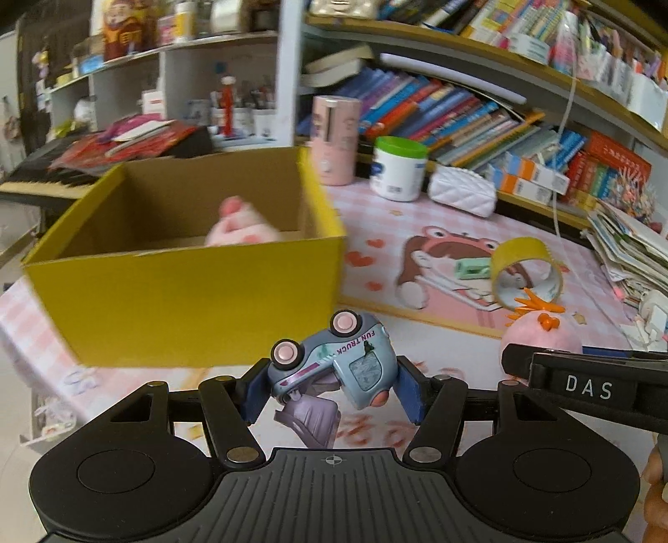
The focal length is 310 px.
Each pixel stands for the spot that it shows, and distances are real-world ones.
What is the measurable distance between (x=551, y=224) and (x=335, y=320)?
64.7cm

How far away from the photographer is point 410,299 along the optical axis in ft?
1.07

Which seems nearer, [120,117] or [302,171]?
[302,171]

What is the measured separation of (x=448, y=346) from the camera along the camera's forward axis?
280 millimetres

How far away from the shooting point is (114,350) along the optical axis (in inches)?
7.99

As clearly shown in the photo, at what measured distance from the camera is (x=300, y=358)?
124 mm

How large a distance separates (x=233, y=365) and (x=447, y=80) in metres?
0.63

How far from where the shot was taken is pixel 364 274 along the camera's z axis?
0.35 meters

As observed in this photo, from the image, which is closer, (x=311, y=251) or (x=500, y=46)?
(x=311, y=251)

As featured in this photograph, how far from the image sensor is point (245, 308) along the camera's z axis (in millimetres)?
200

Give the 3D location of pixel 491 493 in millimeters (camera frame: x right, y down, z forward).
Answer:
(29, 39, 44)

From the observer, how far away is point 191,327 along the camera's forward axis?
0.20m

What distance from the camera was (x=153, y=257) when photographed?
0.16 metres

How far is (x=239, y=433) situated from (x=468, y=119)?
67.2 centimetres

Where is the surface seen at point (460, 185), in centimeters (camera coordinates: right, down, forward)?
(21.5, -17.8, 49.1)

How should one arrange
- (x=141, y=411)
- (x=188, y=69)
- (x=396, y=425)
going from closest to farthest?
(x=141, y=411) → (x=396, y=425) → (x=188, y=69)

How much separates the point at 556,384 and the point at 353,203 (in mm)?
444

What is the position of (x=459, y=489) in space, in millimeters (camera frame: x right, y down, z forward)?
(24, 39, 48)

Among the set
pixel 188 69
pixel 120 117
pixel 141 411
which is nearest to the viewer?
pixel 141 411

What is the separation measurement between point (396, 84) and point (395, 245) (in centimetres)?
39.1

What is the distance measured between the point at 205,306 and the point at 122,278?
6.0cm

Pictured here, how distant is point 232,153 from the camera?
1.053ft

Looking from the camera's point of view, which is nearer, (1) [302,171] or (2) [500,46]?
(1) [302,171]
